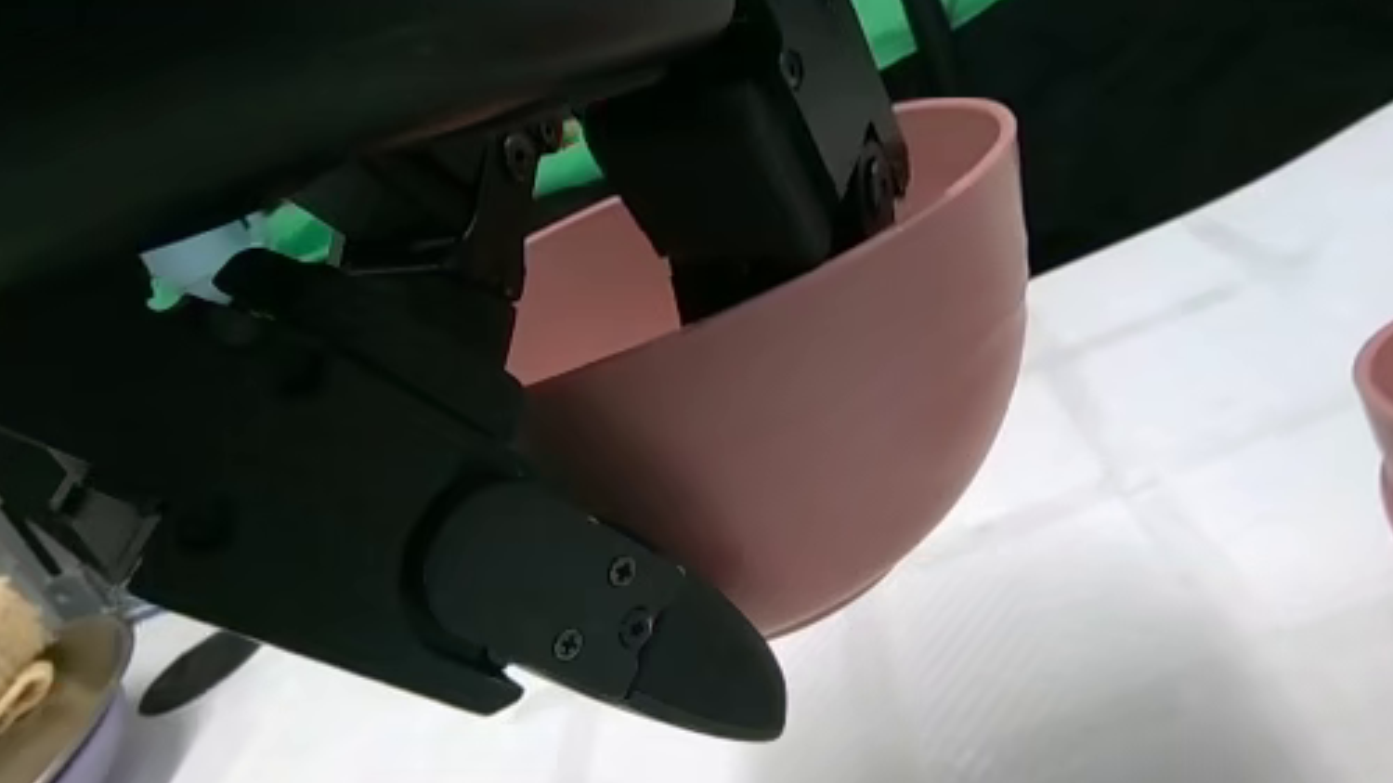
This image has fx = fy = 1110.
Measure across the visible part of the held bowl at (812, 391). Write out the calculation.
Physical size ≈ 6.5 cm
Edges: (558, 461), (1027, 311)
Apparent size = sqrt((1027 - 558)^2 + (461 - 311)^2) = 492 px
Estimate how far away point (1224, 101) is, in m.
0.736
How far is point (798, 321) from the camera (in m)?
0.122
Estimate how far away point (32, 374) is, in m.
0.080
